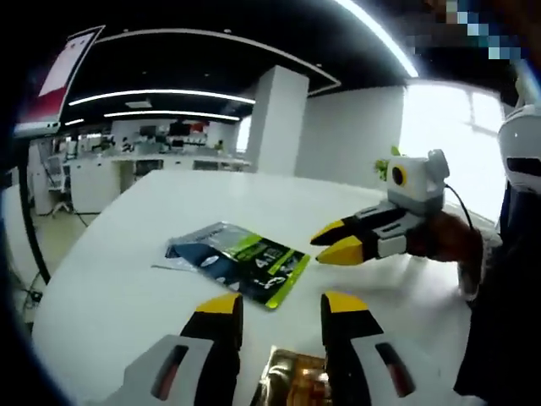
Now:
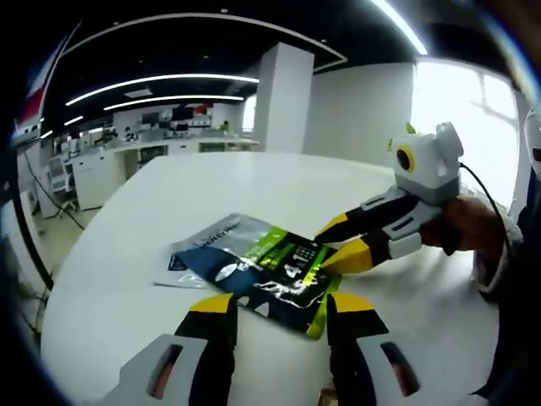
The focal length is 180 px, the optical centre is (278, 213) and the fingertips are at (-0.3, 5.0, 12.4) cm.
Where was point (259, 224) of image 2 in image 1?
[241, 231]
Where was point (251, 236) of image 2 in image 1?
[233, 238]
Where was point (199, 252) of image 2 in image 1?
[190, 246]
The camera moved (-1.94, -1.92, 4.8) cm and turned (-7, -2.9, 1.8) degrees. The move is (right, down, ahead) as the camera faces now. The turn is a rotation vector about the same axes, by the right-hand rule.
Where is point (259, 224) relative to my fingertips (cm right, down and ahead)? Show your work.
Match in image 1: (241, 231)
Lens distortion: small
With the camera's turn undone = (241, 231) rotated by (7, 2.9, -1.8) degrees = (251, 210)
Shift in y = 210 - 224 = -14 px
Pixels from centre = 210 - 213 = -3 px
Depth = (focal length * move down - pixels from centre * move ahead) / shift = (180 * (-1.92) - (-3) * 4.8) / (-14) = (-345.6 - (-14.4)) / (-14) = -331.2 / (-14) = 23.7 cm
Right of the camera = (x - centre x) * depth / focal length = (259 - 278) * 23.7 / 180 = -2.5 cm
Down from the camera = (y - centre y) * depth / focal length = (224 - 213) * 23.7 / 180 = 1.4 cm
Offset = (right, down, depth) - fingertips = (-2.5, 1.4, 23.7) - (-0.3, 5.0, 12.4) = (-2.2, -3.6, 11.3) cm
Is that point where the fingertips would close? no
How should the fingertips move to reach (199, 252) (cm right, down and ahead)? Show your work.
Match in image 1: (190, 246)
Lens distortion: small
With the camera's turn undone = (190, 246) rotated by (7, 2.9, -1.8) degrees = (203, 226)
Shift in y = 226 - 252 = -26 px
Pixels from centre = 226 - 213 = 13 px
Depth = (focal length * move down - pixels from centre * move ahead) / shift = (180 * (-1.92) - 13 * 4.8) / (-26) = (-345.6 - 62.4) / (-26) = -408 / (-26) = 15.7 cm
Right of the camera ≈ -7.6 cm
Down from the camera ≈ 3.7 cm
Offset = (right, down, depth) - fingertips = (-7.6, 3.7, 15.7) - (-0.3, 5.0, 12.4) = (-7.3, -1.3, 3.3) cm
Is that point where the fingertips would close? no
